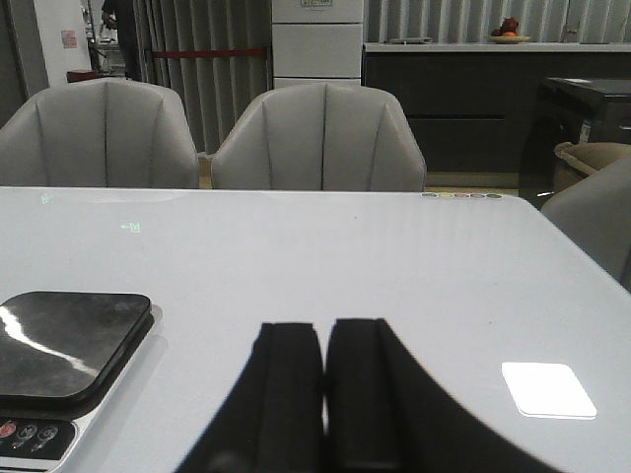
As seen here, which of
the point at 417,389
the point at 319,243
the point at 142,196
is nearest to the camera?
the point at 417,389

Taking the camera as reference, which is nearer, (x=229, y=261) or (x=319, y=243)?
(x=229, y=261)

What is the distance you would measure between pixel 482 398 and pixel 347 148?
839mm

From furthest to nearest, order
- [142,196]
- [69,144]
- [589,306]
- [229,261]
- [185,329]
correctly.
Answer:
[69,144]
[142,196]
[229,261]
[589,306]
[185,329]

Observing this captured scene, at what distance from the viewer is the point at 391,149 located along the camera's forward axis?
3.578 feet

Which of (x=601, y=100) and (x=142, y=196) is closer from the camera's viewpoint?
(x=142, y=196)

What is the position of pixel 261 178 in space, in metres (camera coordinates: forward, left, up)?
(1.163, 0.122, 0.111)

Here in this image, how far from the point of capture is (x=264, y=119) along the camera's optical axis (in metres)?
1.169

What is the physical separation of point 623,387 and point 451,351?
13.9cm

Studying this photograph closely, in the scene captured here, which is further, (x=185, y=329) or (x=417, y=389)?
(x=185, y=329)

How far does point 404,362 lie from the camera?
10.2 centimetres

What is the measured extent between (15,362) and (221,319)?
18.2 cm

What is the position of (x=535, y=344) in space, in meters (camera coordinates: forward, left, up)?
(0.462, -0.211, -0.113)

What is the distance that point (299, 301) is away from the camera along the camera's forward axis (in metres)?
0.533

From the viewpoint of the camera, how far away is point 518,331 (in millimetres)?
481

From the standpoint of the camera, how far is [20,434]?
32.2 cm

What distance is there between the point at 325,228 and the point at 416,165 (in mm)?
394

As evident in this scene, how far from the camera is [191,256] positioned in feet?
2.091

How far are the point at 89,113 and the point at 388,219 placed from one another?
833mm

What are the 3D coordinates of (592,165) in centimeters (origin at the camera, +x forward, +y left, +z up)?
(151.6, -86.5, 18.5)

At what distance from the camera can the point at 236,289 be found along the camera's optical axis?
0.556 meters

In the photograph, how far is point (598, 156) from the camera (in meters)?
1.520

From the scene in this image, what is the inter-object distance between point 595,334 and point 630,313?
0.068 meters
